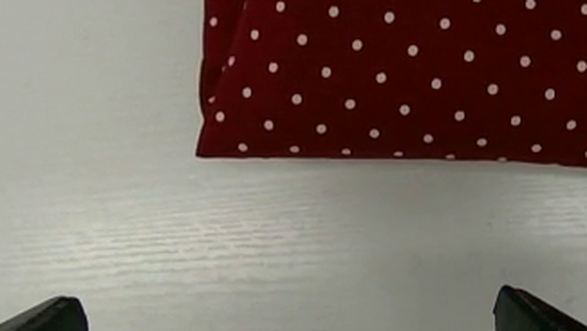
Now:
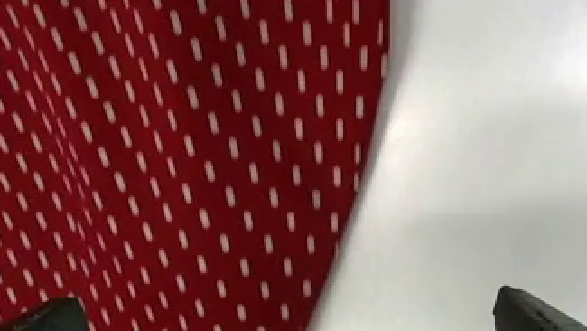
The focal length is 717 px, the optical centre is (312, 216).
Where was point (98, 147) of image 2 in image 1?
out of view
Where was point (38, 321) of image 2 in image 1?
on the gripper
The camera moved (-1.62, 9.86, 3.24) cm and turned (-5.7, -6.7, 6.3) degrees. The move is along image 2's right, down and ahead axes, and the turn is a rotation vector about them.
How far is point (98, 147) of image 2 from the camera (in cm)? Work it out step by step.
Match in image 1: out of view, so can't triangulate
Estimated depth ≈ 29.9 cm
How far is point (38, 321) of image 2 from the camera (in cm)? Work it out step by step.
Match in image 1: it moves with the camera, so can't triangulate
Estimated depth ≈ 12.7 cm
